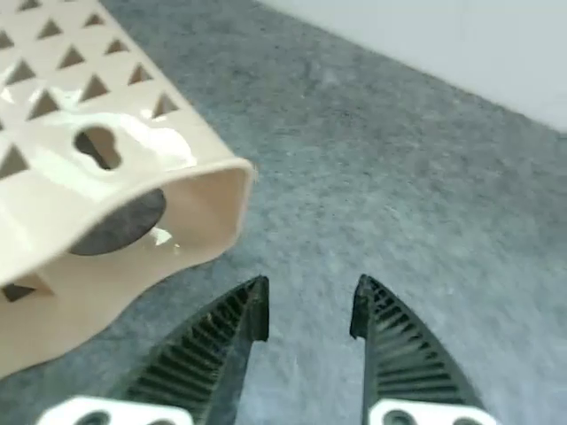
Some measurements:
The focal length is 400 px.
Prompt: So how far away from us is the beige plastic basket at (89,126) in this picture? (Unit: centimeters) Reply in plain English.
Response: 12.0 cm from the camera.

